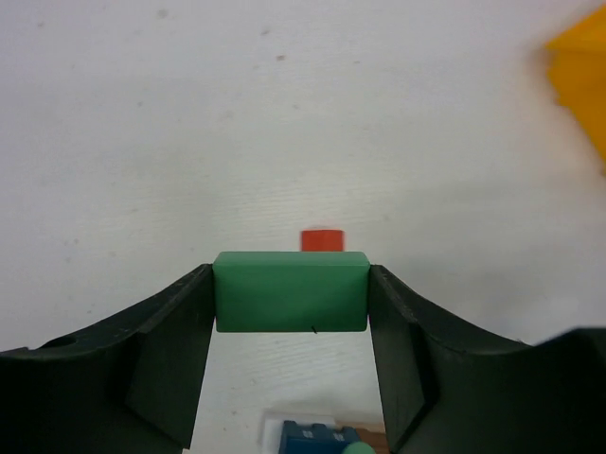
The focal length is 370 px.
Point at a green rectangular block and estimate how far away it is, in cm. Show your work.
Location: (290, 291)
Opposite edges: (291, 252), (291, 331)
Span in pixels = 331 - 252 = 79 px
Physical span ≈ 3.2 cm
Depth = focal length * physical span / span in pixels = 370 * 3.2 / 79 = 15.0 cm
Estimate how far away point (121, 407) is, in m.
0.07
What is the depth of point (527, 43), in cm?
37.1
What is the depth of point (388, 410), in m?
0.11
